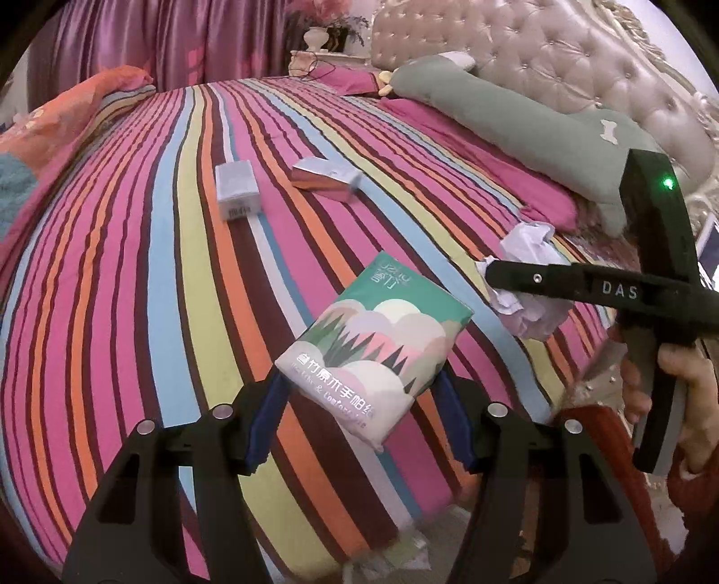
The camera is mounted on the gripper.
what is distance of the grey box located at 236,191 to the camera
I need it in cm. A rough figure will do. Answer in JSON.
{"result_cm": 26}
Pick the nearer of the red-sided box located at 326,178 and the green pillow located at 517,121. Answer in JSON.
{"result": "red-sided box"}
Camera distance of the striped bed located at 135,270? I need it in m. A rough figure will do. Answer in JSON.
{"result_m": 0.21}
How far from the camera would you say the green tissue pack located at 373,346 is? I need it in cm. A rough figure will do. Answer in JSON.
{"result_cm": 9}
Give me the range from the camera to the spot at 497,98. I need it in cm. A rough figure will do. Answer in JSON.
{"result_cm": 45}
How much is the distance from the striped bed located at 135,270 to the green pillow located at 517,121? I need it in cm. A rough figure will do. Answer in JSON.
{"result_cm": 68}
